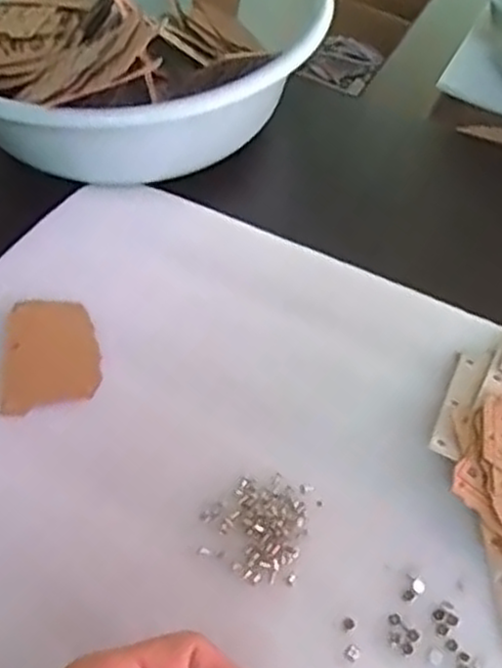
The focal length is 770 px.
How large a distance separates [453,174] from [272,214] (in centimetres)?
18.4

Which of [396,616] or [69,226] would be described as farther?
[69,226]

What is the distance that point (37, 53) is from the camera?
22.30 inches

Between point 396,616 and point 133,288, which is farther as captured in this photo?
point 133,288

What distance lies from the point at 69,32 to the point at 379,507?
0.424 meters

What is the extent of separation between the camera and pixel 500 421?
1.348 ft

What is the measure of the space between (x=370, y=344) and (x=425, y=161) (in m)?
0.292

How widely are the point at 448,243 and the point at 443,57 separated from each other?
0.202m

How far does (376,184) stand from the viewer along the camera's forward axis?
690 millimetres

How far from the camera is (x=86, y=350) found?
18.07 inches

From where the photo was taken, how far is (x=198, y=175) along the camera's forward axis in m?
0.593

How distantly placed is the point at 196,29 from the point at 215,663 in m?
0.480

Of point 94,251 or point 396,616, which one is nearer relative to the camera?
point 396,616

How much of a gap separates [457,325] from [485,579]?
0.161 m

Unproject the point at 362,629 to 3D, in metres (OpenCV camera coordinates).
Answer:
(0.054, 0.143, 0.368)

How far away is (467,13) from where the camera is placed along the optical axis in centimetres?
75.9

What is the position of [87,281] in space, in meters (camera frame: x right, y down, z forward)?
(-0.105, -0.033, 0.500)

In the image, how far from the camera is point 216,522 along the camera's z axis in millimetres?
402

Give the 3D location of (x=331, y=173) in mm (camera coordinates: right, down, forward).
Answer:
(70, -139, 672)

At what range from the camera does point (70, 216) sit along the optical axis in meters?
0.531

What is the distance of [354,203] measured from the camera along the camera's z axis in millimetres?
679
